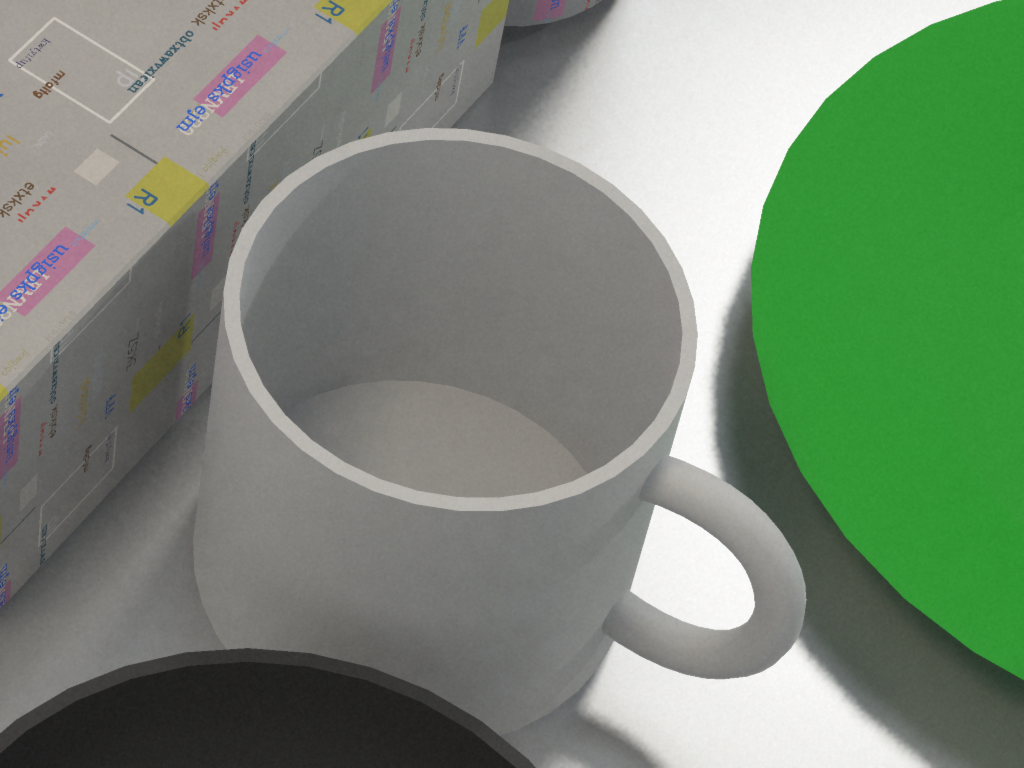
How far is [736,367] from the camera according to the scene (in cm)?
85.1

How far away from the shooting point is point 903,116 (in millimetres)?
878

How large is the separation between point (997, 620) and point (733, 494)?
0.290ft

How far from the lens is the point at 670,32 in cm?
90.5

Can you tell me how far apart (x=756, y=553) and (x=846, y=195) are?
0.483 feet

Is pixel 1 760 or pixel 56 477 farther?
pixel 56 477

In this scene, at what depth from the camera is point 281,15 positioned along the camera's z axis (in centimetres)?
79.0

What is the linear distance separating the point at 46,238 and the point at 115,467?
0.234ft

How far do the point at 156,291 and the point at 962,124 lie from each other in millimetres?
210

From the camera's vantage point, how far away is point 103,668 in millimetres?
786

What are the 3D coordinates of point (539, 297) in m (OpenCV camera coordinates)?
(0.006, -0.018, 0.800)

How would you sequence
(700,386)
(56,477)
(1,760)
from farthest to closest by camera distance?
(700,386) → (56,477) → (1,760)

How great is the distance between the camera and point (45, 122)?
76.6cm

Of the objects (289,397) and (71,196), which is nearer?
(71,196)

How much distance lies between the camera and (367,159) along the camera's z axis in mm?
766

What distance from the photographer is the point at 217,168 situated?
2.509 feet

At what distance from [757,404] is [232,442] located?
14.6 cm

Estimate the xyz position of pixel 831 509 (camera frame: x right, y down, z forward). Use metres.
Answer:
(0.066, 0.026, 0.807)

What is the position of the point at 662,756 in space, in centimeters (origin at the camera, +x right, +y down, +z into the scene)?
(3.0, 7.5, 79.1)

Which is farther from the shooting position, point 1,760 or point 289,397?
point 289,397

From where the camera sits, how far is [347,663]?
73.7 cm

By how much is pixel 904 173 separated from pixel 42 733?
25.5 cm

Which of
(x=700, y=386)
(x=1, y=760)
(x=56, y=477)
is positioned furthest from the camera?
(x=700, y=386)
